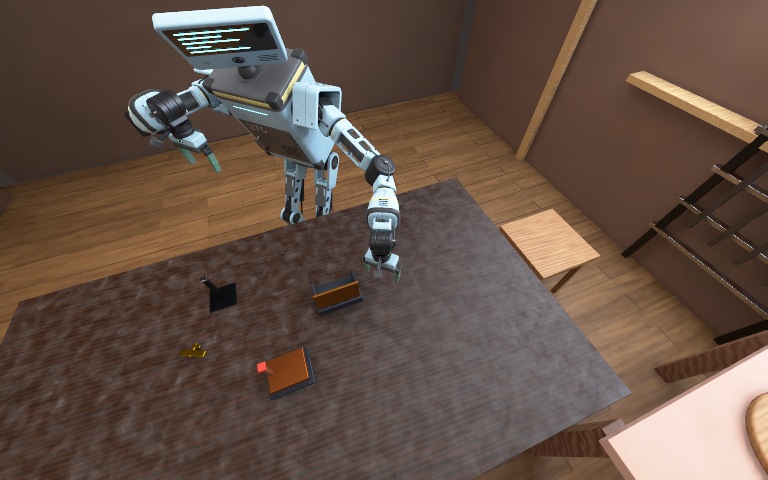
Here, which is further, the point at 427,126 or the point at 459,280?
the point at 427,126

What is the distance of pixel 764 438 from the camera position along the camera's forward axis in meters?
0.816

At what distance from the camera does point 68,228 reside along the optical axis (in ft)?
7.628

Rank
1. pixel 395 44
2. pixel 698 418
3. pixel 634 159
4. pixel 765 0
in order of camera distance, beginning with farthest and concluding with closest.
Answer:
pixel 395 44 > pixel 634 159 > pixel 765 0 > pixel 698 418

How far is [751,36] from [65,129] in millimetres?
4666

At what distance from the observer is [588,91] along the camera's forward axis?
2.017m

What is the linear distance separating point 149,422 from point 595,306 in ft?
7.623

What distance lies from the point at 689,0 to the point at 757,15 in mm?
300

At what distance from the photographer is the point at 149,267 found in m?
1.198

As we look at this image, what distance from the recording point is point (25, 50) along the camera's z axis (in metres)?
2.094

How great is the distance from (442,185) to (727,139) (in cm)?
146.7

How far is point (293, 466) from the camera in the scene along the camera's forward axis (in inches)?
31.26

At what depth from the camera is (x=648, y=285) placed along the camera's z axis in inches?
76.35

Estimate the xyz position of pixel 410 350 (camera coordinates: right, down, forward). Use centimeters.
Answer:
(9.2, 38.2, 97.9)

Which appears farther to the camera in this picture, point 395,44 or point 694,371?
point 395,44

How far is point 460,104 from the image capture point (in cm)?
342.4

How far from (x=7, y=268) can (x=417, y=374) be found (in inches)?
123.37

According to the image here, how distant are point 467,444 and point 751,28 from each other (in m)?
2.140

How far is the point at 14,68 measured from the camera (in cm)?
214.0

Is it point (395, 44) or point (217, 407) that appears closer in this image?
point (217, 407)

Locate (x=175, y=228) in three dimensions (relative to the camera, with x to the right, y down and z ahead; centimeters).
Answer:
(-169.9, -9.4, 230.8)

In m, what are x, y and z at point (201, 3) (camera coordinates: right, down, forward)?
(-1.444, -1.871, 2.241)

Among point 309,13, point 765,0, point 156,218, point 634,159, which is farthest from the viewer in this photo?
point 309,13
